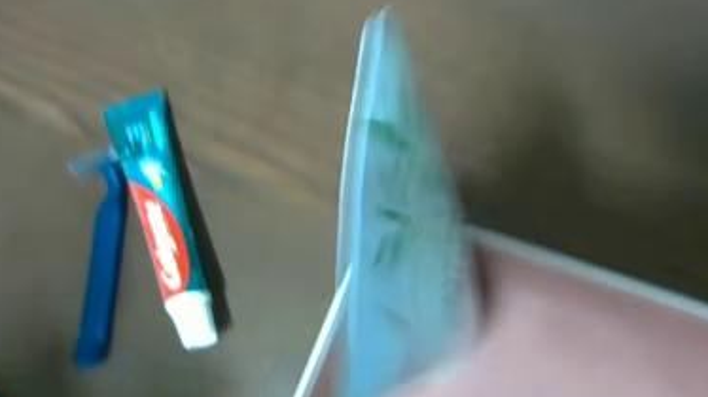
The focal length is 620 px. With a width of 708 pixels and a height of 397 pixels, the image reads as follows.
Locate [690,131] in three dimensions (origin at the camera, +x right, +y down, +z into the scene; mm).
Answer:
(179, -37, 310)

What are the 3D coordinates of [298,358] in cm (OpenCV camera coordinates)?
(-2.7, 8.0, 31.0)

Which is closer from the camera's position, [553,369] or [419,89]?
[553,369]

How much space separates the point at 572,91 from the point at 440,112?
74 millimetres

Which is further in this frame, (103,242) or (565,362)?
(103,242)

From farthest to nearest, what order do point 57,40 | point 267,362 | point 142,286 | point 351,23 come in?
point 57,40 > point 351,23 > point 142,286 > point 267,362

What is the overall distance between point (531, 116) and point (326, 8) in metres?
0.135

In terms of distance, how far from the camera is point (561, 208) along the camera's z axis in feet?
1.016

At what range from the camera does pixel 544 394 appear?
0.282 m

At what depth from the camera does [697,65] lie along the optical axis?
1.051 feet

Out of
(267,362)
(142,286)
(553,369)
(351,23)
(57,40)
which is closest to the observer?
(553,369)

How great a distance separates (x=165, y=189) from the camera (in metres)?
0.331

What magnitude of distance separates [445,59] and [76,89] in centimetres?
21.1

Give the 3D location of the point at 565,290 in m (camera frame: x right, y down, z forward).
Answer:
(0.105, 0.046, 0.294)

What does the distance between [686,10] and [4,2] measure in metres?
0.401

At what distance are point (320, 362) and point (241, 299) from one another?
0.116 m

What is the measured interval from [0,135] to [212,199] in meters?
0.132

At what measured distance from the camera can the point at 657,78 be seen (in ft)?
1.056

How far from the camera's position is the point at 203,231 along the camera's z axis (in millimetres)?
339

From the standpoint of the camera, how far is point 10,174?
36.7 cm

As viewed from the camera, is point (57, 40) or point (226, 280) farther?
point (57, 40)

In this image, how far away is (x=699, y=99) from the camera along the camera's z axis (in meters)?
0.315

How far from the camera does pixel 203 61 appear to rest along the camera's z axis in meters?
0.370
